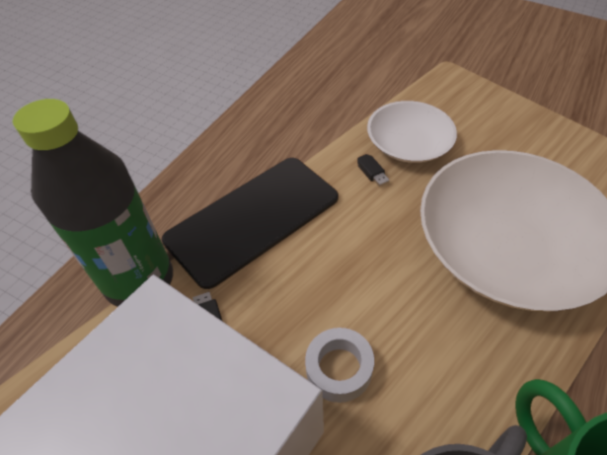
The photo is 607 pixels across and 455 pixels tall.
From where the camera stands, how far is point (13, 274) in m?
1.537

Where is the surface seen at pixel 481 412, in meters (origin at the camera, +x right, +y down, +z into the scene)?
(0.129, 0.134, 0.341)

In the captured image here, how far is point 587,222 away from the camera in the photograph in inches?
16.28

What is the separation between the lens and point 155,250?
38.5cm

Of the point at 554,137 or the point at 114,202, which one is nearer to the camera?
the point at 114,202

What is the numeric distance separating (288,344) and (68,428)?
16.1cm

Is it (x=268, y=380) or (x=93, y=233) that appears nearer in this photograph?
(x=268, y=380)

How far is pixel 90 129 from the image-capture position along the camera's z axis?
1.938 meters

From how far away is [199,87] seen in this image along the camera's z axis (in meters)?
2.082

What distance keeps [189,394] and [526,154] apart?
1.178ft

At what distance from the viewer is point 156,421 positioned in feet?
0.873

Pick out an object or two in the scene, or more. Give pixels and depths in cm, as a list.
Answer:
- USB stick (372, 170): 48.0 cm
- phone (248, 222): 44.8 cm

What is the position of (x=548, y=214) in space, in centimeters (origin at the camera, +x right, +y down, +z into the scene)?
(23.0, -1.2, 43.7)

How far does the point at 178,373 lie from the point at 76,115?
196.8cm

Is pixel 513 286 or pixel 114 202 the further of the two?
pixel 513 286

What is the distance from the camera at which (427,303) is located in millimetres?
397

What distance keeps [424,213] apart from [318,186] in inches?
4.51

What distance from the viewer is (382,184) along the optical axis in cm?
47.4
